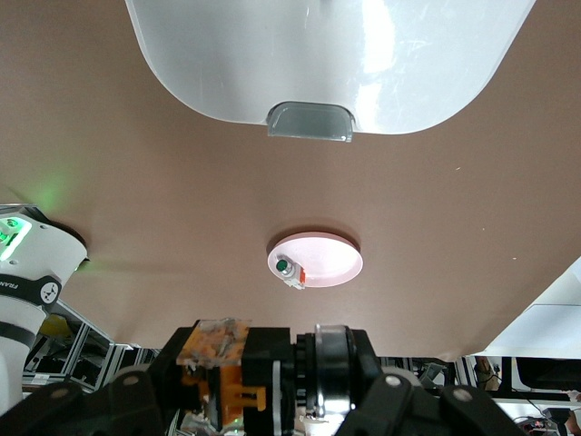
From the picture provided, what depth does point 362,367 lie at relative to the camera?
12.3cm

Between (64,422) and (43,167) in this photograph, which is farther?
(43,167)

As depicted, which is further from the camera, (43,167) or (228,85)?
(43,167)

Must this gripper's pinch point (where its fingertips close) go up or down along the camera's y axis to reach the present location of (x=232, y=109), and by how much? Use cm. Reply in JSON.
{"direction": "up", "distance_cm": 14.4}

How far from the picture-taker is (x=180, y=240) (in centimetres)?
67.1

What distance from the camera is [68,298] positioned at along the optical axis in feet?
3.006

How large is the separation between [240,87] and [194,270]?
0.582 metres

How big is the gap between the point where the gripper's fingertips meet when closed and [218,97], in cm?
17.8

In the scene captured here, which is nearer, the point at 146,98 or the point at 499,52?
the point at 499,52

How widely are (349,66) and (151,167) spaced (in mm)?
385

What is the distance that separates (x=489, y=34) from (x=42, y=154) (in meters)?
0.569

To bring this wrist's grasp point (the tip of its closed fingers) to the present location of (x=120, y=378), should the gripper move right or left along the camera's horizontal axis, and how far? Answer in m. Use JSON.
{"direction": "left", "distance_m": 0.045}

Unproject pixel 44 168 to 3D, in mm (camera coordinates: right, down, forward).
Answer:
(-378, -81, 530)

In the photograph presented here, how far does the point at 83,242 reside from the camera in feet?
2.289

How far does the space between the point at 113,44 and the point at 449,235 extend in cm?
57.0

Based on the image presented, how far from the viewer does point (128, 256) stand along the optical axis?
72.8 cm

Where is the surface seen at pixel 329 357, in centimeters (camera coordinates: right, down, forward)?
(1.3, 4.9, 12.7)

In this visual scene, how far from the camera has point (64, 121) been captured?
1.502 ft

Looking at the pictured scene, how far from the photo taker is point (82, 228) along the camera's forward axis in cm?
65.6

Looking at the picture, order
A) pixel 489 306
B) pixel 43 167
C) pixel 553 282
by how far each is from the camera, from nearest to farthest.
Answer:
pixel 43 167 < pixel 553 282 < pixel 489 306

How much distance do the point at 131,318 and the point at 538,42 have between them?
106.6 cm

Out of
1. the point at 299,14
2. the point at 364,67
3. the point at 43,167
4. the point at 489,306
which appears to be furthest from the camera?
the point at 489,306

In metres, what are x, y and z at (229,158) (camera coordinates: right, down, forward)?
(-0.091, -0.089, 0.497)

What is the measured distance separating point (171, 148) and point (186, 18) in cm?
30.1

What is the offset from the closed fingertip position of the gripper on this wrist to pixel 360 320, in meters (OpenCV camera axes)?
(0.189, 0.198, 0.766)

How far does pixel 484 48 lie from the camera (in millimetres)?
212

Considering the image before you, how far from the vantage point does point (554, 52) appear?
36.0cm
